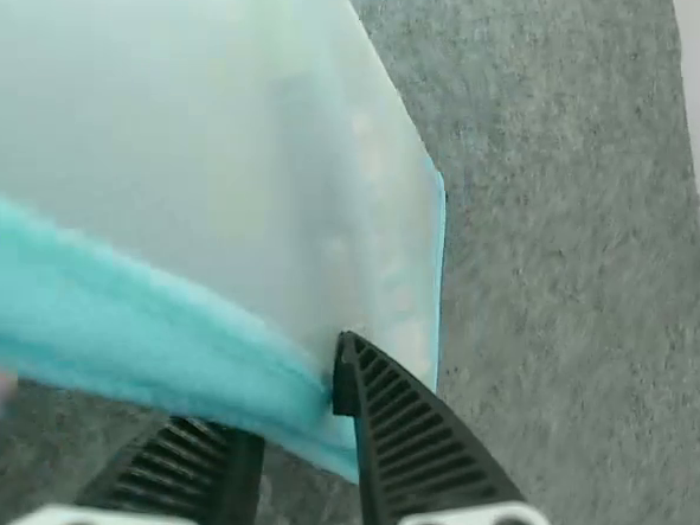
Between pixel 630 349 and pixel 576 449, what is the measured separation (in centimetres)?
6.9

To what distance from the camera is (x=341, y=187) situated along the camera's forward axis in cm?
20.0

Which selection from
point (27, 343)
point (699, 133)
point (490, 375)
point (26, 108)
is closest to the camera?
point (27, 343)

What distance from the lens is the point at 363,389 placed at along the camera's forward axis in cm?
11.2

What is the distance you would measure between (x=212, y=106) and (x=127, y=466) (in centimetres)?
12.4

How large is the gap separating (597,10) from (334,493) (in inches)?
11.84

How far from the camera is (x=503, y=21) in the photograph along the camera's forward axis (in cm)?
27.8

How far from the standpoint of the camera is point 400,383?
0.114m

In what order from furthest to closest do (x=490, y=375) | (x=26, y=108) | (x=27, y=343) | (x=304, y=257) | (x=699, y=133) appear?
(x=699, y=133) > (x=490, y=375) > (x=304, y=257) > (x=26, y=108) > (x=27, y=343)

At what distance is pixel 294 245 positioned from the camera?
0.189 m

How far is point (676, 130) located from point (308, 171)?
0.273 metres

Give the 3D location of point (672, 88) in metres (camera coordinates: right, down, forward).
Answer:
(0.206, -0.111, 0.343)

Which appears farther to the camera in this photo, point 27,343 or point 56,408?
point 56,408

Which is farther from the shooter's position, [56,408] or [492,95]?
[492,95]

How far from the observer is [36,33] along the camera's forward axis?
0.155 metres

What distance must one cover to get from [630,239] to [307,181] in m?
0.217

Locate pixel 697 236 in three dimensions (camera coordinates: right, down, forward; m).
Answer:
(0.223, -0.017, 0.344)

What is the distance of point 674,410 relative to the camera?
0.321m

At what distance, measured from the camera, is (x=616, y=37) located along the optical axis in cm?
32.0

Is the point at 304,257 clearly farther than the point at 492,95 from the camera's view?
No

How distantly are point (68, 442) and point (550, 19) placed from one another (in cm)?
30.3

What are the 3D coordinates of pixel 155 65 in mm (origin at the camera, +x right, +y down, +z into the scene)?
(-61, -62, 169)

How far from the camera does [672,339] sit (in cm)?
32.4
